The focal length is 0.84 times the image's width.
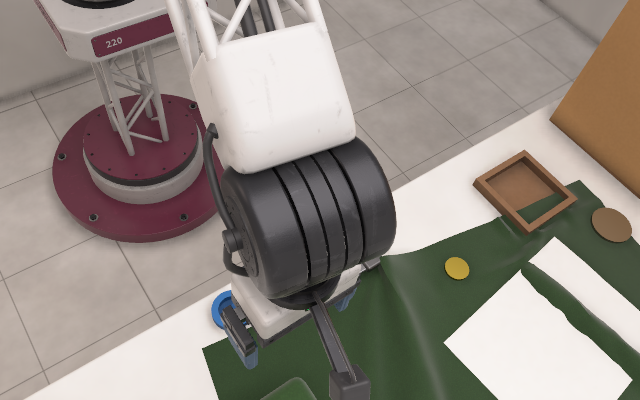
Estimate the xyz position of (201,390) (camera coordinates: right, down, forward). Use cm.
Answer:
(-14.6, 23.5, 66.8)

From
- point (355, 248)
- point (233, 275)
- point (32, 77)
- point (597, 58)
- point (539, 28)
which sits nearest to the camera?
point (355, 248)

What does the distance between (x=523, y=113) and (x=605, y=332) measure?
1.442m

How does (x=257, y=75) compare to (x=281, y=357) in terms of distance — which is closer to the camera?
(x=257, y=75)

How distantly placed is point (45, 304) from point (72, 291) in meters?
0.073

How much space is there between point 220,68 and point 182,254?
52.76 inches

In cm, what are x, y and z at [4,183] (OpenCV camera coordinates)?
(-96.2, -5.0, 165.4)

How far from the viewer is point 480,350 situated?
0.732 meters

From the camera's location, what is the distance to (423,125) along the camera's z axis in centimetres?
196.1

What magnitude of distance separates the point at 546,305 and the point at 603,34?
1934 mm

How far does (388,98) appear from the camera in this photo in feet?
6.625

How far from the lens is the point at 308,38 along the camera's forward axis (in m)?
0.324

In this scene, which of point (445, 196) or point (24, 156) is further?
point (24, 156)

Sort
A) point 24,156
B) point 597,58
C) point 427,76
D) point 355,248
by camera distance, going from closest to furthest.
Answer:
1. point 355,248
2. point 597,58
3. point 24,156
4. point 427,76

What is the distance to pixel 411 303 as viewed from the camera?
743 millimetres

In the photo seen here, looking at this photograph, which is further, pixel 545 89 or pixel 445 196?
pixel 545 89

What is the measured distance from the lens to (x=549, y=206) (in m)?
0.874

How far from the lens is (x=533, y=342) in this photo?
0.746m

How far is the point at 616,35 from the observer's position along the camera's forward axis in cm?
81.7

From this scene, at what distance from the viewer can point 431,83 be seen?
2.087 meters

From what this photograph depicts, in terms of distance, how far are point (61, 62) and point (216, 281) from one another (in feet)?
3.180

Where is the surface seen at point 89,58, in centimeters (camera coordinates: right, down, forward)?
(-47.3, -29.1, 111.4)

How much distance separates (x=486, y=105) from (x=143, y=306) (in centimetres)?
140.7
